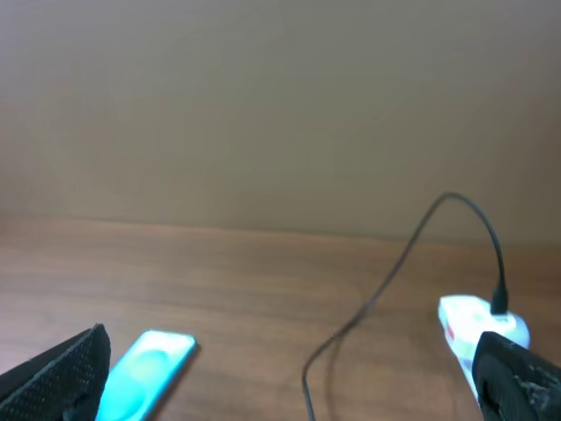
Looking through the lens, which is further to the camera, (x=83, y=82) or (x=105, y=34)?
(x=83, y=82)

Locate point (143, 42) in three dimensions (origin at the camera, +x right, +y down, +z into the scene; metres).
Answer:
(-0.222, -0.272, 0.617)

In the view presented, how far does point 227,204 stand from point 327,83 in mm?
280

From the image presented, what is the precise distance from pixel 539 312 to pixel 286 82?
1.527 feet

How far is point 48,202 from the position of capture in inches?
31.69

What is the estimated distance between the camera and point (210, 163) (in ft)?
2.221

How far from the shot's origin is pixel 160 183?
2.356 feet

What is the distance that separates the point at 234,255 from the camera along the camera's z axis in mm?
620

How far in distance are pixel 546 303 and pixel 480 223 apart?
0.171m

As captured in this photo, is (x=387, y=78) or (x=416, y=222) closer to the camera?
(x=387, y=78)

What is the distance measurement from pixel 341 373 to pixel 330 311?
0.328 ft

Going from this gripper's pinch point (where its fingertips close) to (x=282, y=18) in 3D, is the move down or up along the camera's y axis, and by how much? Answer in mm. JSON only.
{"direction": "up", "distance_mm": 316}

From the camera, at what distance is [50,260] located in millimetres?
643

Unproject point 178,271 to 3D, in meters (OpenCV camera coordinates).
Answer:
(-0.155, 0.094, 0.584)

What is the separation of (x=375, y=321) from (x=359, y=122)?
30.1 cm

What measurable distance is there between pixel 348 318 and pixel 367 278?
0.093m

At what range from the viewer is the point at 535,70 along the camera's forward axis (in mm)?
501

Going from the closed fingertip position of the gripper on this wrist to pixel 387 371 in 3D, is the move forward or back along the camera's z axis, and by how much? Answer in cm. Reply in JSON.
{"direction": "forward", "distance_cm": 28.6}

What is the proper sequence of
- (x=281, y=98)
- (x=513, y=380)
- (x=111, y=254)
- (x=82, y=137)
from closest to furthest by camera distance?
1. (x=513, y=380)
2. (x=281, y=98)
3. (x=111, y=254)
4. (x=82, y=137)

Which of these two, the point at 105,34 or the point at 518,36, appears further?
the point at 105,34

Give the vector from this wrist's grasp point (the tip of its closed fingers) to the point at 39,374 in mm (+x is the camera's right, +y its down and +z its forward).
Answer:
(-47, -4, -24)

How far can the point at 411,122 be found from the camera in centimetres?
56.7

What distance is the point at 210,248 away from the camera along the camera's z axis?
2.136 feet

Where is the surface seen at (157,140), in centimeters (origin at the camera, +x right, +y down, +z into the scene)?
(-22.0, -12.5, 68.4)

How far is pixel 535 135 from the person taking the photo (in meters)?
0.532

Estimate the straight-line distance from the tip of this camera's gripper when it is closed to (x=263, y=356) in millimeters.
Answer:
341

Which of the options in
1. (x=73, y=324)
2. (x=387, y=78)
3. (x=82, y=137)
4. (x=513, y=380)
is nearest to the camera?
(x=513, y=380)
